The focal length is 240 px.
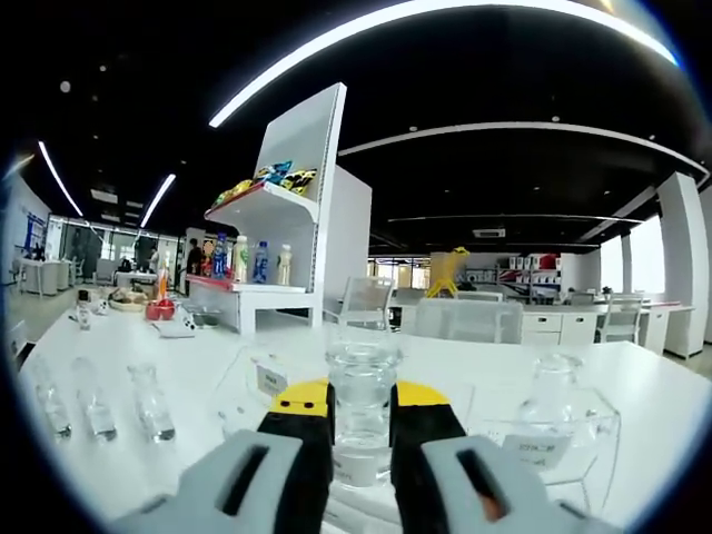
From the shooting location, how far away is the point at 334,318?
1.923 meters

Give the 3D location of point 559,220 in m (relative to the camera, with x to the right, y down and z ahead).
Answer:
(4.282, -1.051, 3.787)

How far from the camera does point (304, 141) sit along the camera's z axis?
1.120 metres

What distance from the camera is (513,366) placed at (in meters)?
0.479

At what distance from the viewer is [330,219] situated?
3.036m

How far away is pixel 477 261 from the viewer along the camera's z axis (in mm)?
5544

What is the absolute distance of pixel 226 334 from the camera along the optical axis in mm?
658

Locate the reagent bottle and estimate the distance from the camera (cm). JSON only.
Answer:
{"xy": [362, 412], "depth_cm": 9.8}

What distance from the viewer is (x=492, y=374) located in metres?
0.449

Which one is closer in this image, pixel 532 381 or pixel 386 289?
pixel 532 381

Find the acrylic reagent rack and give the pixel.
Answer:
[534, 434]

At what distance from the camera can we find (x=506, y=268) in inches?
203.11

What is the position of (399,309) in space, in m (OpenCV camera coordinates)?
(0.347, 0.422, 2.332)

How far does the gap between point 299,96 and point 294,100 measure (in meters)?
0.102

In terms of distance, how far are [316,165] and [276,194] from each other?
1.099ft

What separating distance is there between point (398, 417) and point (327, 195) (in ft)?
3.463

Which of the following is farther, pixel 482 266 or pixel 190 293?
pixel 482 266

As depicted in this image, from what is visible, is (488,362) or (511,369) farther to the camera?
(488,362)

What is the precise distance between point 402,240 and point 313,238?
464.8 cm
